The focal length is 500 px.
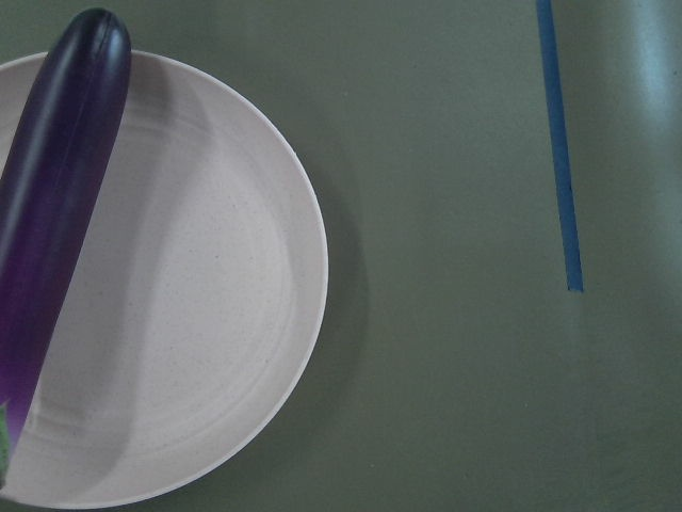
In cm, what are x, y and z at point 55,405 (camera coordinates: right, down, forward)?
(-14.6, 7.5, 25.2)

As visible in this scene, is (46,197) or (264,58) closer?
(46,197)

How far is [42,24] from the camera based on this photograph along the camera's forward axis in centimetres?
28.4

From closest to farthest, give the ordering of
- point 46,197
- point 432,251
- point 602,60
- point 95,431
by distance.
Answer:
point 46,197 < point 95,431 < point 432,251 < point 602,60

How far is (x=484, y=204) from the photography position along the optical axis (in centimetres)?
30.1

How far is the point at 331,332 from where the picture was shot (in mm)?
281

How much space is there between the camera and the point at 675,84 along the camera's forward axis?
0.328m

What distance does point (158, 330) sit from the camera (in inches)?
10.39

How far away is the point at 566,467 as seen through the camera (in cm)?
28.7

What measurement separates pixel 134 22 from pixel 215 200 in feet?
0.387

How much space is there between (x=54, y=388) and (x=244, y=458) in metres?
0.104

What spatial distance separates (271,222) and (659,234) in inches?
9.59

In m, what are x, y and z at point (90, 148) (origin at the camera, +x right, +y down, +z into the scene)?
(-0.116, -0.051, 0.229)

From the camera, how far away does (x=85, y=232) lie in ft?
0.786

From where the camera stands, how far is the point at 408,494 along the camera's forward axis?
27.5 centimetres

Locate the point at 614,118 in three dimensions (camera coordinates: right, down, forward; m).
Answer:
(0.176, -0.090, 0.320)

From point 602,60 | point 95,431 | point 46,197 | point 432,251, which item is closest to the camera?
point 46,197

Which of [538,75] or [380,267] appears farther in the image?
[538,75]

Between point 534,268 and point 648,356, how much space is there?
9.0 centimetres

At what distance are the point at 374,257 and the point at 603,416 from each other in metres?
0.166

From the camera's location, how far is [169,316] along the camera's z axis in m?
0.265

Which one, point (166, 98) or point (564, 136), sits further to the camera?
point (564, 136)

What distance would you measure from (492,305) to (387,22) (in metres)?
0.185
